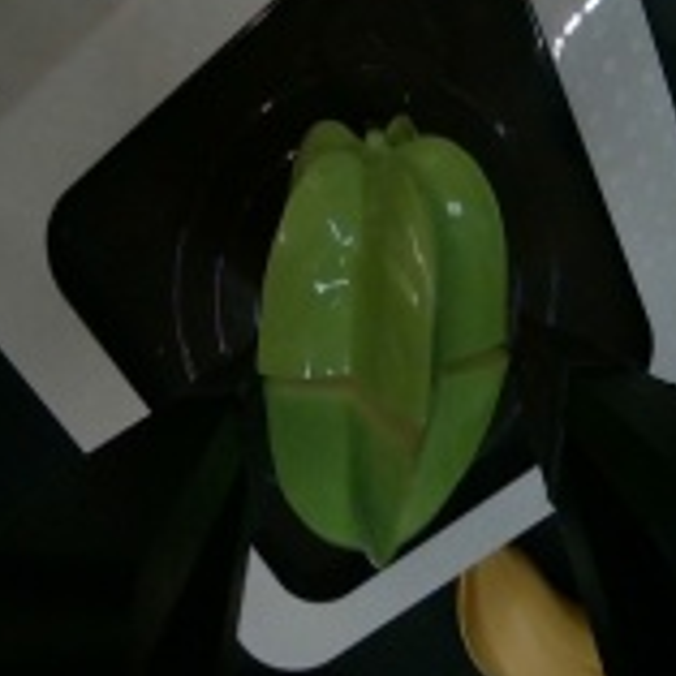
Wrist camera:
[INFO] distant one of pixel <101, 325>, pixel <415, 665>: Pixel <415, 665>.
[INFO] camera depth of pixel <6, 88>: 13.9 centimetres.
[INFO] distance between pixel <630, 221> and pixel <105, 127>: 11.8 centimetres.
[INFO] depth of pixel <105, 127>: 14.1 centimetres.
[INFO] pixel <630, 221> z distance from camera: 15.3 centimetres.
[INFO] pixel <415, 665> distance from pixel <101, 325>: 16.1 centimetres.
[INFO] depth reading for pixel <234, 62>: 13.7 centimetres.
